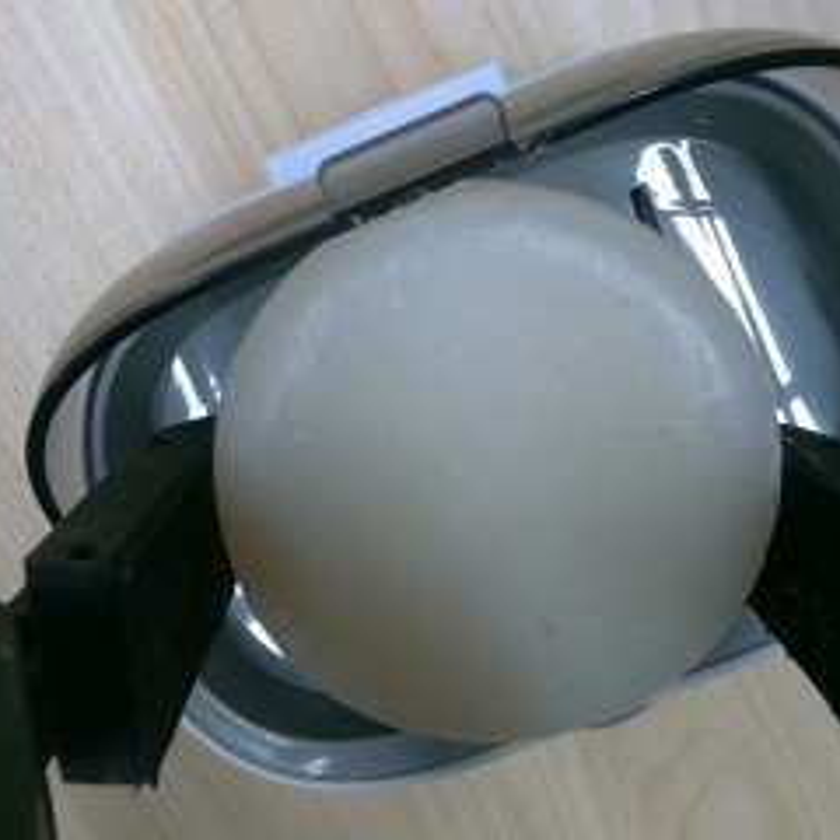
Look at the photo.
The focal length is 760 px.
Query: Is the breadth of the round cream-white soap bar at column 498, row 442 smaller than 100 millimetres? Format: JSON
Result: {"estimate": true}
